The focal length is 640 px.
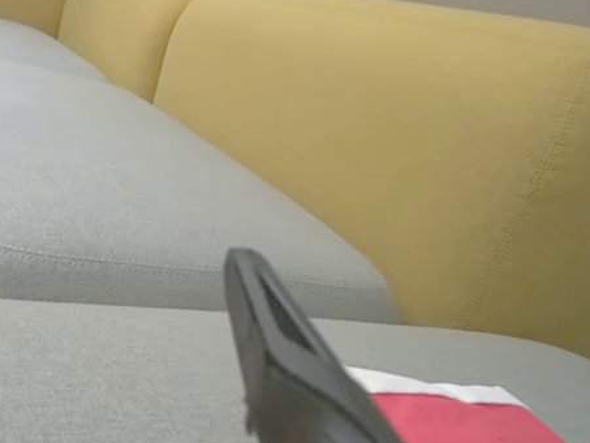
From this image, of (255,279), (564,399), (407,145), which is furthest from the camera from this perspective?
(407,145)

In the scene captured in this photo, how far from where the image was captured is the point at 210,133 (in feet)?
4.571

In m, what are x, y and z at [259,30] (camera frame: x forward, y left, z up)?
(1.299, 0.069, 0.379)

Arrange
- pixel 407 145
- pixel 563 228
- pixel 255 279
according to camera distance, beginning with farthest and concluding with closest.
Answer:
pixel 407 145 → pixel 563 228 → pixel 255 279

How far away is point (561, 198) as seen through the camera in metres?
0.819

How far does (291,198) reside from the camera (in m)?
1.120

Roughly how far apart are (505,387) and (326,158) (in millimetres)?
582

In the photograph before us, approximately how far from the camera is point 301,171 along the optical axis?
111.0 cm

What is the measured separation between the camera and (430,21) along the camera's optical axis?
1002mm

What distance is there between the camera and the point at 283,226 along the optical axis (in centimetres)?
83.5

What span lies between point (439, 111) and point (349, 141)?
0.160 meters

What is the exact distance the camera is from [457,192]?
862mm

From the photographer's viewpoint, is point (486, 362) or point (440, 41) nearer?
point (486, 362)

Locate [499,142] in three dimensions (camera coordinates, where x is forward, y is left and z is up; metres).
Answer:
(0.833, -0.226, 0.091)

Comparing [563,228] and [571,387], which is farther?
[563,228]

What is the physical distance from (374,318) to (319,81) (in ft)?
1.516

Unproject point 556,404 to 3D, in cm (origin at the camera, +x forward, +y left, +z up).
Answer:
(54.1, -18.6, -13.5)

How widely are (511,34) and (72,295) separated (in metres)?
0.632

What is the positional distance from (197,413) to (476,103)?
63.8 centimetres

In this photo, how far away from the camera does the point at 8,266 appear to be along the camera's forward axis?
0.550 m

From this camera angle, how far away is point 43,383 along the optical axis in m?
0.308

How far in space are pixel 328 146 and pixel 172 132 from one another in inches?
12.00

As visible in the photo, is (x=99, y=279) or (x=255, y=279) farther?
(x=99, y=279)
